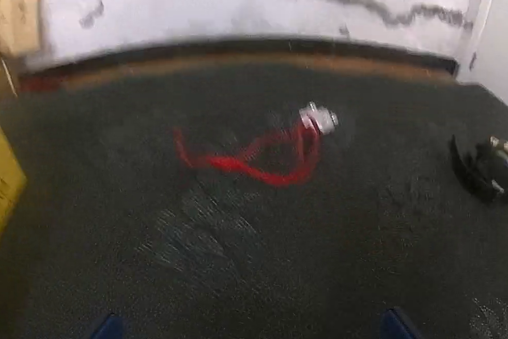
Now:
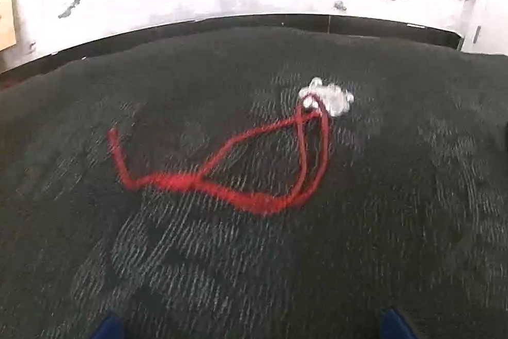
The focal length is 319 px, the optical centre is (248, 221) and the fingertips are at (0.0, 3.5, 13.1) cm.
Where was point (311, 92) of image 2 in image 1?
[308, 113]
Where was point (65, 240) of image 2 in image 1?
[123, 215]
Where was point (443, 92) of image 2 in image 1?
[409, 115]
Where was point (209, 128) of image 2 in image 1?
[238, 135]
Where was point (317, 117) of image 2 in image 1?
[311, 133]
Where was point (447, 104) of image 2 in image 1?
[410, 124]
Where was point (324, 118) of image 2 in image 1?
[316, 135]
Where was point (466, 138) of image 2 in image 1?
[418, 150]
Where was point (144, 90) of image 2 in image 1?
[171, 102]
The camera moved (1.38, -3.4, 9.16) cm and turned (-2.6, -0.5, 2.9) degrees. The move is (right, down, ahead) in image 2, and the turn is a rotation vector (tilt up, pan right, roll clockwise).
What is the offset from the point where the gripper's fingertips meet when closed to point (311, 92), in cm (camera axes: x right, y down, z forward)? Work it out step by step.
Same point in image 1: (308, 113)
Lens distortion: too large to triangulate
Depth by eye ~ 19.3 cm
Right of the camera ~ 4.1 cm
Down from the camera ~ -8.4 cm
Offset = (right, down, depth) - fingertips = (4.1, -8.4, 19.3) - (0.0, 3.5, 13.1) = (4.1, -11.9, 6.2) cm
Between the fingers? no
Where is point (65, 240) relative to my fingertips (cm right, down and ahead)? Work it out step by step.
Same point in image 1: (123, 215)
Lens distortion: too large to triangulate
Depth by eye ~ 13.9 cm
Right of the camera ~ -9.0 cm
Down from the camera ~ 0.9 cm
Offset = (right, down, depth) - fingertips = (-9.0, 0.9, 13.9) - (0.0, 3.5, 13.1) = (-9.0, -2.6, 0.8) cm
Between the fingers? no
